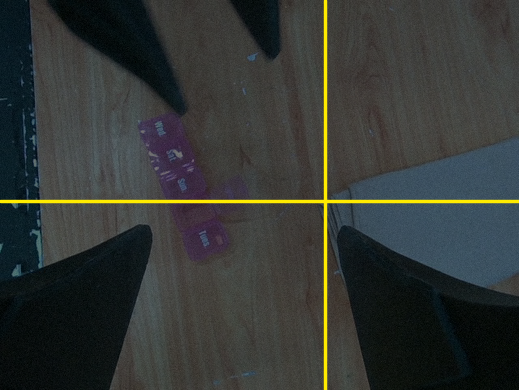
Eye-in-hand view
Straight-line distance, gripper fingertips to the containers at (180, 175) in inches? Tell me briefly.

My estimate: 6.6 inches.

